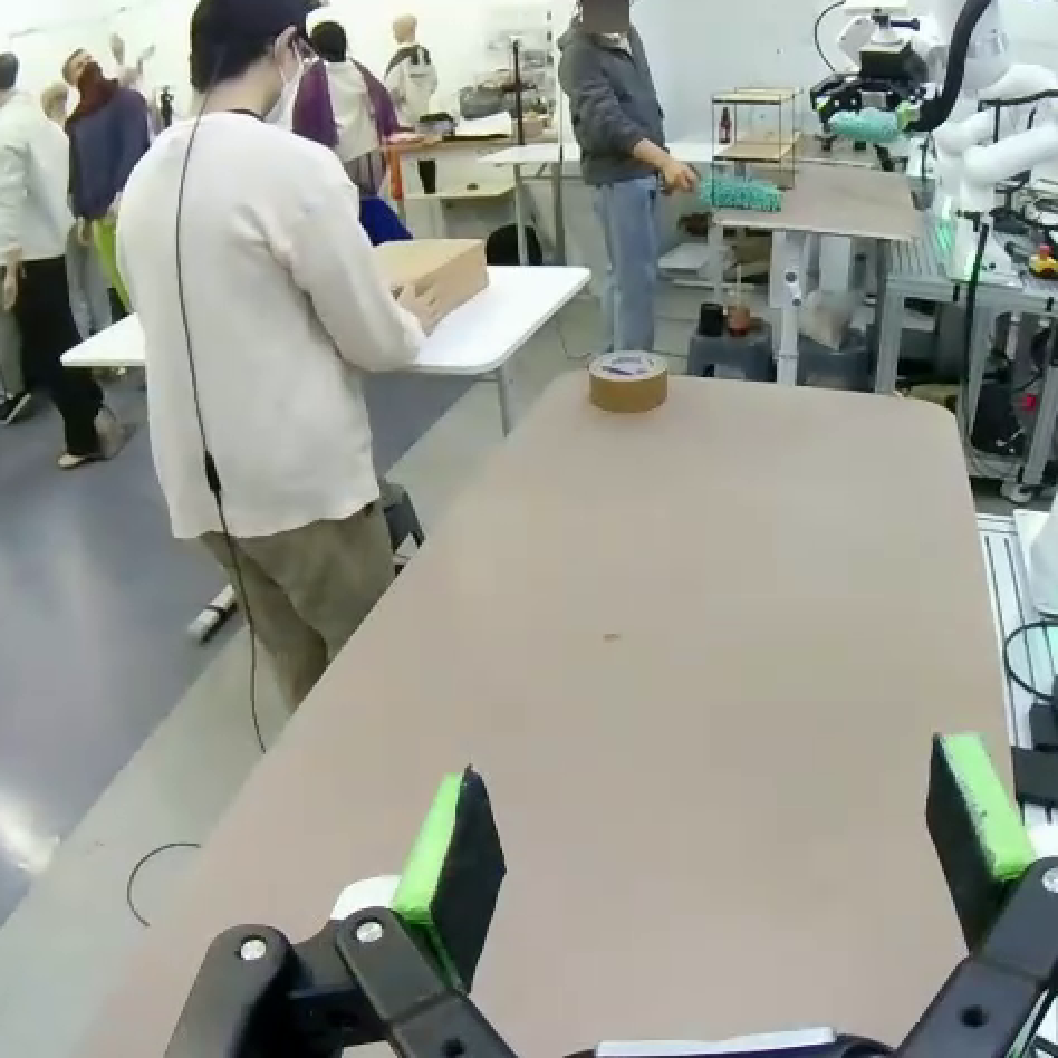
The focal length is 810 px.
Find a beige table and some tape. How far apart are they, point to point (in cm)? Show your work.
Beige table: at (724, 612), depth ~ 75.8 cm
Tape: at (628, 380), depth ~ 108.8 cm
Gap across the image ~ 29.6 cm
Depth gap = 108.8 - 75.8 = 33.0 cm
Straight-line distance = sqrt(gap across the image**2 + depth gap**2) = sqrt(29.6**2 + 33.0**2) = 44.3 cm
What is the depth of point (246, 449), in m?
1.059
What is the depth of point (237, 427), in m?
1.043
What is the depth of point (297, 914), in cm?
49.2
